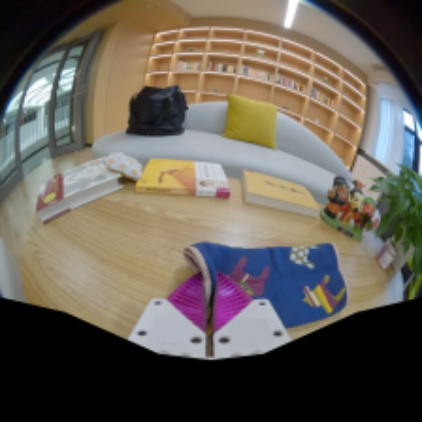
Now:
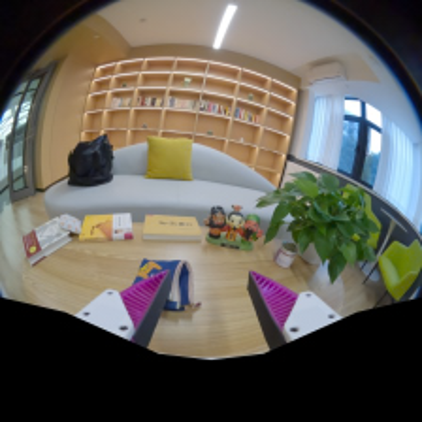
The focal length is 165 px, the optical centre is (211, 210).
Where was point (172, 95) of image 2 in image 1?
[245, 64]
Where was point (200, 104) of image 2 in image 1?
[276, 77]
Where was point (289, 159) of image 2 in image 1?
[359, 153]
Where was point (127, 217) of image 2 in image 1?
[217, 168]
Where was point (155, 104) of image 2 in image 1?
[227, 71]
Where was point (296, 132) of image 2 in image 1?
[367, 127]
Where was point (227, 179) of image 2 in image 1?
[310, 157]
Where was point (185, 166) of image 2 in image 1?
[269, 132]
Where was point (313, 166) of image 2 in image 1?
[381, 166]
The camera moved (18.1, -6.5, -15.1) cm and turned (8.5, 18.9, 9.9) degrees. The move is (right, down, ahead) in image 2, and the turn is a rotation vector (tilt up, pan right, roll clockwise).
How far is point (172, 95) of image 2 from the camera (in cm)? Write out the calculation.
In image 1: (245, 64)
Lens distortion: too large to triangulate
Depth ~ 224.8 cm
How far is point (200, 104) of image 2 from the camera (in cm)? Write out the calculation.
In image 1: (276, 77)
Lens distortion: too large to triangulate
Depth ~ 237.6 cm
